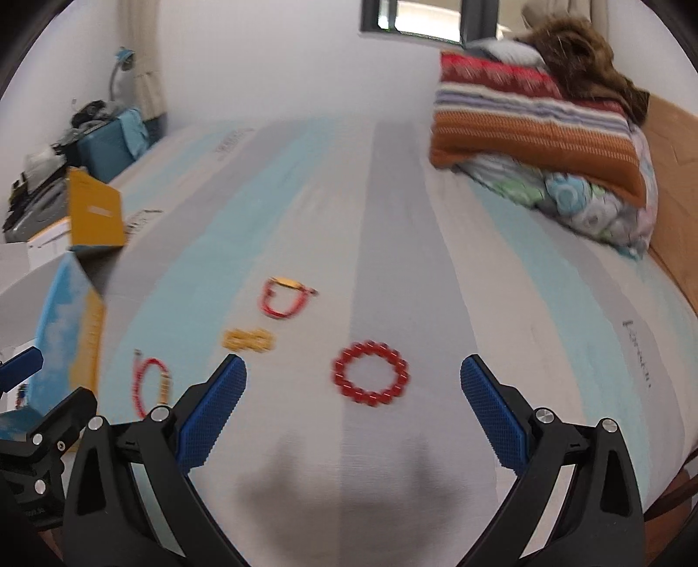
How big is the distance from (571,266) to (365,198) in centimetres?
46.3

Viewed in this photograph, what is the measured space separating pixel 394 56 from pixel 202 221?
0.956m

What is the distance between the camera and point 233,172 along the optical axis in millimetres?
643

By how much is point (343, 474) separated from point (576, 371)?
0.313 m

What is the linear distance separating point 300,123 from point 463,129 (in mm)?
647

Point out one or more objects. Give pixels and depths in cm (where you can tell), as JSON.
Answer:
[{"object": "red bead bracelet", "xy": [371, 378]}, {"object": "gold tube", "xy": [165, 388], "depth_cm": 21.5}, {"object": "yellow bead bracelet", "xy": [248, 340]}]

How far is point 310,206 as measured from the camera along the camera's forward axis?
50.7cm

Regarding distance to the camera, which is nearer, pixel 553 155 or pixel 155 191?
pixel 553 155

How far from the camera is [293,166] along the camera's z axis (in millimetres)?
660

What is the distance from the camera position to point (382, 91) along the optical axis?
0.882 metres

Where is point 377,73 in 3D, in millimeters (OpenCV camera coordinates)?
(84, -843, 829)

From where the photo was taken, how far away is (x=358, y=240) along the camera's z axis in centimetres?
42.9

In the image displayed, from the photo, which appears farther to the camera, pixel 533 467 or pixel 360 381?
pixel 360 381

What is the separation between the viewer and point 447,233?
465 mm

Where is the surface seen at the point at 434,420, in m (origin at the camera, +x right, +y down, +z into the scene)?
(0.075, 0.131, 0.226)

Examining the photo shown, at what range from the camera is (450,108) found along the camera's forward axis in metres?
0.601

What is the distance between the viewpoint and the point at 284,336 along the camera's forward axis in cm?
28.3

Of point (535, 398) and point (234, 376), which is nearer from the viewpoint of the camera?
point (234, 376)
